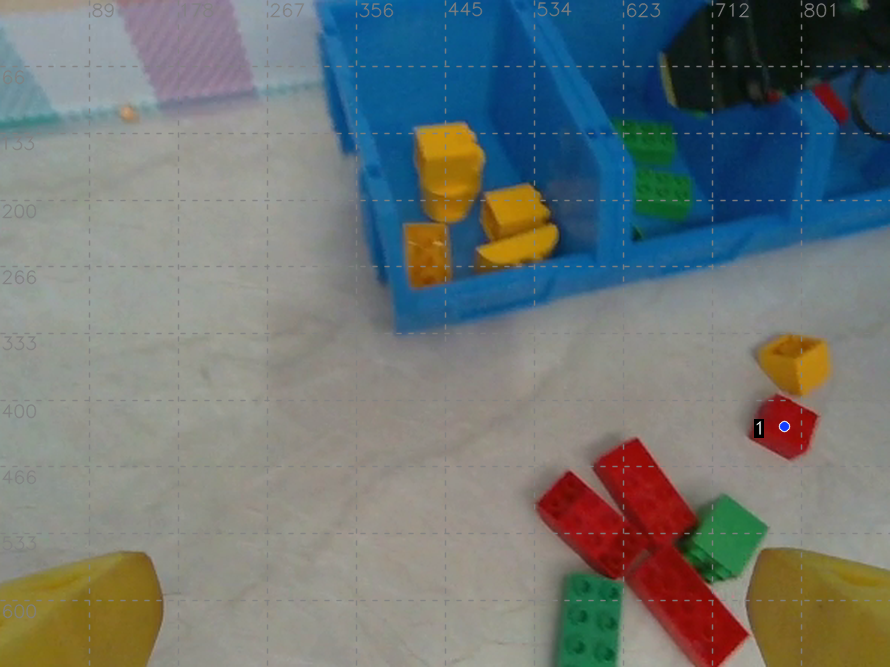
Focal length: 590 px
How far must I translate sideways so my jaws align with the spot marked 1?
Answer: right: 0.226 meters
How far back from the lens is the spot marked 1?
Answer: approximately 0.392 meters
